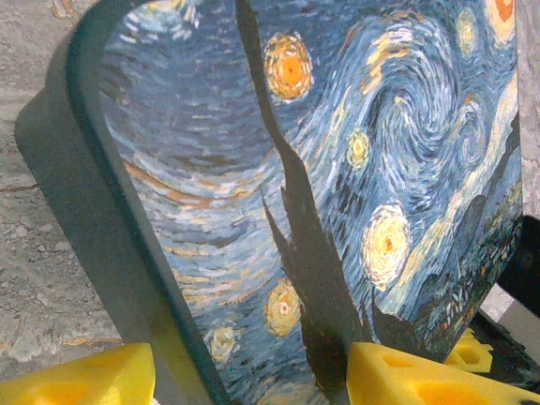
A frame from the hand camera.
How far left/right must the TCP travel to sit in line with the box at (x=334, y=169), in millimetres? No need to be exact.
18 mm to the right

What is the distance between the camera and the box at (x=334, y=169)?
[1] 81 mm
[2] 48 mm
1

